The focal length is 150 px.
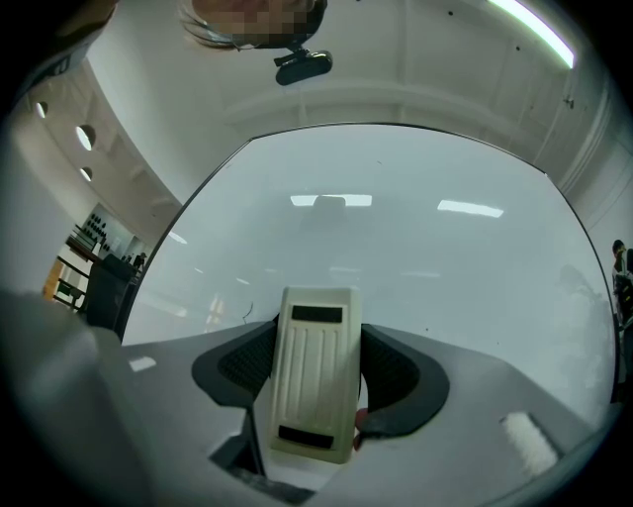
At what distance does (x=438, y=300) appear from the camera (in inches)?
4.62

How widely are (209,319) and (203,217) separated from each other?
0.709ft

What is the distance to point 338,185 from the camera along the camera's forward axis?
0.23 meters

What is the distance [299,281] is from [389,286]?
91 mm

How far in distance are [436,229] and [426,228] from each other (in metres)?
0.01

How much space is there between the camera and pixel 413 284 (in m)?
0.13

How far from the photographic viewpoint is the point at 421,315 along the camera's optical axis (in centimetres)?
11.5

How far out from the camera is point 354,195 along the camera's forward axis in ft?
0.68

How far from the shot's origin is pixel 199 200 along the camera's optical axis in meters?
0.31

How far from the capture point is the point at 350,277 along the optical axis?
148 mm

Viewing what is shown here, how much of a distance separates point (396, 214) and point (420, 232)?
0.128ft

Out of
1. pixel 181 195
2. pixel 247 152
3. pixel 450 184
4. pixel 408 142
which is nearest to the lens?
pixel 450 184

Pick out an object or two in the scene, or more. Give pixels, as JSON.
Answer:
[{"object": "thin squiggle", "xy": [251, 308]}]

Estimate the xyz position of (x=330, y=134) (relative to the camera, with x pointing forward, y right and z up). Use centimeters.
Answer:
(36.0, 4.0, 32.7)

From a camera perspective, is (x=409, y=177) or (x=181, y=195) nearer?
(x=409, y=177)

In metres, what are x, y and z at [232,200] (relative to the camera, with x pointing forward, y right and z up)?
(0.266, -0.166, 0.098)

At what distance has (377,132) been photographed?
333 millimetres

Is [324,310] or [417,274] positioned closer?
[324,310]
